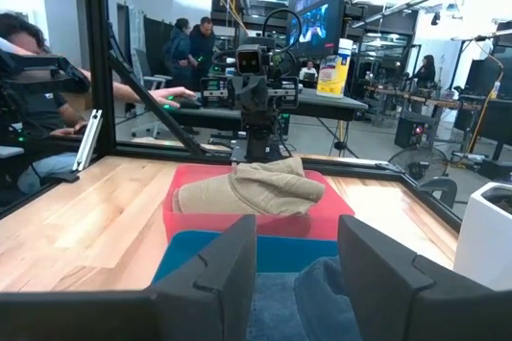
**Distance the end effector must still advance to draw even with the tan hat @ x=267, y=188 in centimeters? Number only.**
30.7

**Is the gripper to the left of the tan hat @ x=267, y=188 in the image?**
no

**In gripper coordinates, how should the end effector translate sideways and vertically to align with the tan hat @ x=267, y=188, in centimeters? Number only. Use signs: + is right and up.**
(-1.6, -11.7)

